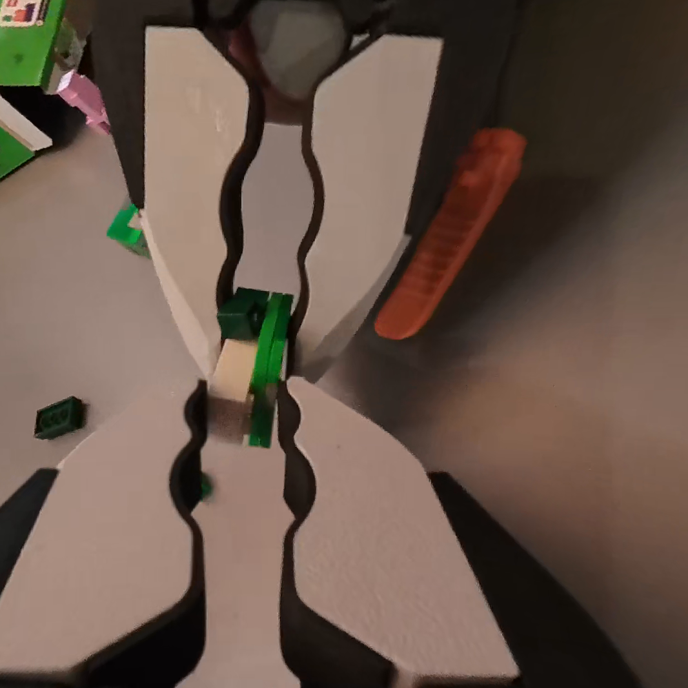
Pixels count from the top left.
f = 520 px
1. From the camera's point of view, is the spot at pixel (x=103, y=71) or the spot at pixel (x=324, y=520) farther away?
spot at pixel (x=103, y=71)
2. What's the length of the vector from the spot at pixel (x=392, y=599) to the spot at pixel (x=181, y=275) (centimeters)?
10.4
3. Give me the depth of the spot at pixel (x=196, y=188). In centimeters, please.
13.6
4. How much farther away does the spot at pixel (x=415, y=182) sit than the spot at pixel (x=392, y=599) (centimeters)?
6.7
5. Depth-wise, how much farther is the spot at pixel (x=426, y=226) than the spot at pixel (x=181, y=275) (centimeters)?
5.3
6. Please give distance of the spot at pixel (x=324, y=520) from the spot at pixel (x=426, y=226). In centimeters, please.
13.4
